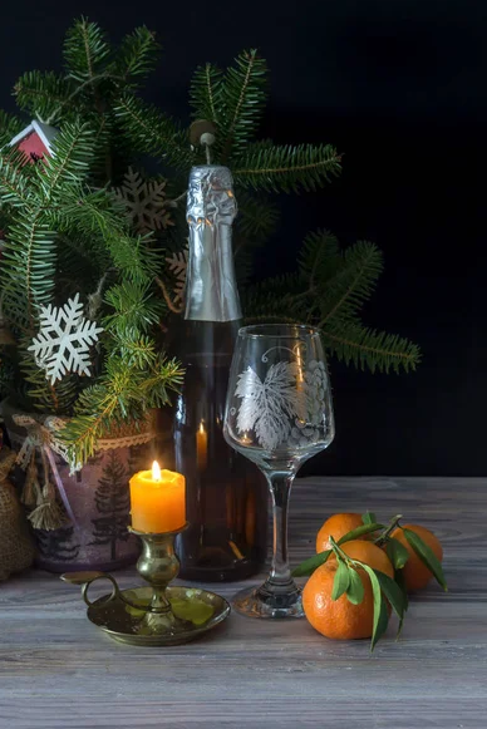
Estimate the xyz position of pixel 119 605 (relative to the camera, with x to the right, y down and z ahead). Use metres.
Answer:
(-0.11, 0.22, 0.80)

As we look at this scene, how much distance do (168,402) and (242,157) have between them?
298 millimetres

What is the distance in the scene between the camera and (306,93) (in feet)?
3.85

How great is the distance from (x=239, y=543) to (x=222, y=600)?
0.10m

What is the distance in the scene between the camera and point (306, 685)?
0.68 metres

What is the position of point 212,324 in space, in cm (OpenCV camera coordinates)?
(-3, -4, 93)

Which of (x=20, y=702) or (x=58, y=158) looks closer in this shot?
(x=20, y=702)

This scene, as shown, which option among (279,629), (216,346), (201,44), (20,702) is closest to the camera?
(20,702)

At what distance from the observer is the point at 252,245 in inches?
43.6

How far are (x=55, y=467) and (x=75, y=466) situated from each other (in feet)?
0.13

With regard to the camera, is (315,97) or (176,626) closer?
(176,626)

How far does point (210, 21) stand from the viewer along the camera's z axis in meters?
1.16

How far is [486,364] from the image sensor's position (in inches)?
47.7

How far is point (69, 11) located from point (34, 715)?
878mm

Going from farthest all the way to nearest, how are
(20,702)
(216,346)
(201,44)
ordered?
1. (201,44)
2. (216,346)
3. (20,702)

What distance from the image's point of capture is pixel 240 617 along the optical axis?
79cm

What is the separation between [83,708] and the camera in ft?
2.12

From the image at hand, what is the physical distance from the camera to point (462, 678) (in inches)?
27.0

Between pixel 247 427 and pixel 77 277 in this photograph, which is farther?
pixel 77 277

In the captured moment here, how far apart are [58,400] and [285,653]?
13.1 inches

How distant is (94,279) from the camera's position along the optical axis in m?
0.93

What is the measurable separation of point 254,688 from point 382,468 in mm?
605

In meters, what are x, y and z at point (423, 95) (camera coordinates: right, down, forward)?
(0.23, -0.35, 1.16)
